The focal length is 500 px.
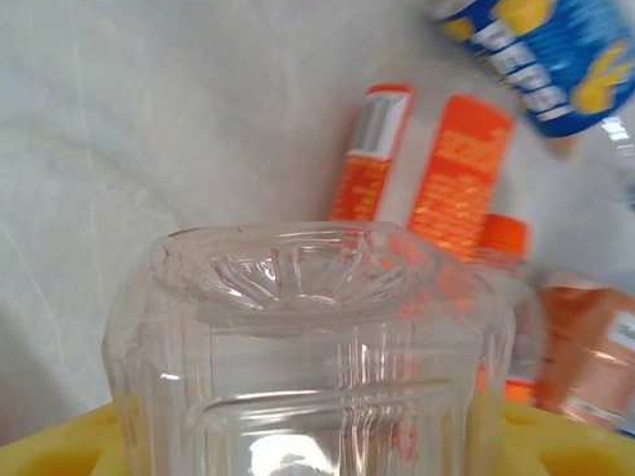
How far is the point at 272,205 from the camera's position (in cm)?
21.1

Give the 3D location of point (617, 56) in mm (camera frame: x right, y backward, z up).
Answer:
(119, -197, 72)

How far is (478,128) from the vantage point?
17.3cm

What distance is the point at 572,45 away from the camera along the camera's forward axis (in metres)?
0.192

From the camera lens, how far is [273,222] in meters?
0.212

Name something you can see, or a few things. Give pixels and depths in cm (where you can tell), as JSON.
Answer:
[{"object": "counter", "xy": [104, 117], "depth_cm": 18.1}, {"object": "blue-labelled bottle", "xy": [546, 27], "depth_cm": 18.8}, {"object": "clear bottle", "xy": [302, 334]}]

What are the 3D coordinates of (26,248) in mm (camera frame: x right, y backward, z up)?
(-103, -177, -4)

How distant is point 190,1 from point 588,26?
152 mm

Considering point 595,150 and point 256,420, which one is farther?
point 595,150

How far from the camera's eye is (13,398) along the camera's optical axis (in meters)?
0.181

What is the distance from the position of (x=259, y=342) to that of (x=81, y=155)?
0.148 meters

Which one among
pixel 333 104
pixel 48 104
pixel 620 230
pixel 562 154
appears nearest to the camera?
pixel 48 104

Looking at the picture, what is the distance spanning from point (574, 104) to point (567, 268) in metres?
0.113

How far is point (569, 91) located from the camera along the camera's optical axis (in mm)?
204

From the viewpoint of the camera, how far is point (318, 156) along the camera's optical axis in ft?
0.710

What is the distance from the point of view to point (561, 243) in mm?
282

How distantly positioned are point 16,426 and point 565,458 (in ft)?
0.616

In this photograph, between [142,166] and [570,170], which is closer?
[142,166]
